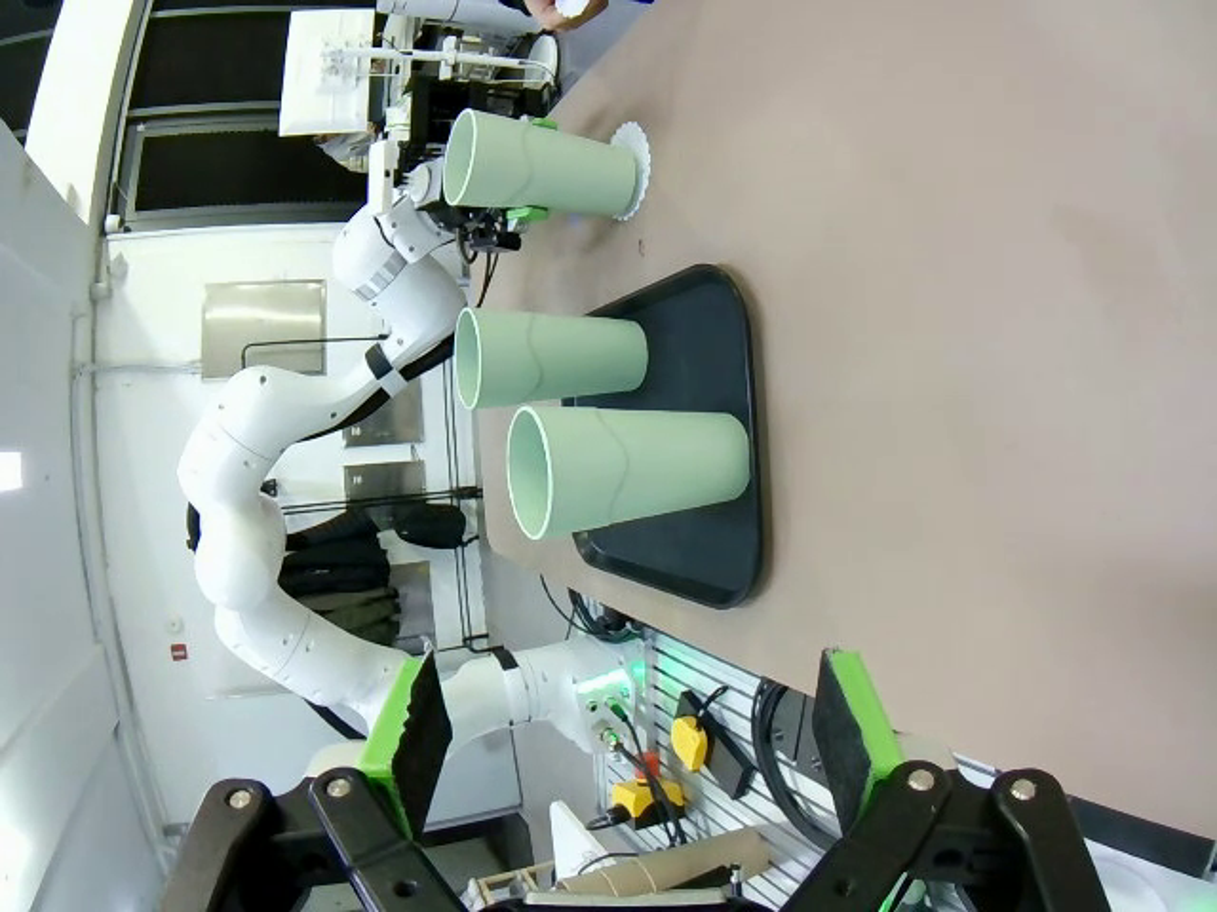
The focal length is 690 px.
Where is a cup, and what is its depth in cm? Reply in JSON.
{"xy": [584, 466], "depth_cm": 41.5}
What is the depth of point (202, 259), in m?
3.527
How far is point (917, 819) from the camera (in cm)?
8.4
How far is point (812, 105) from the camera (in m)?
0.387
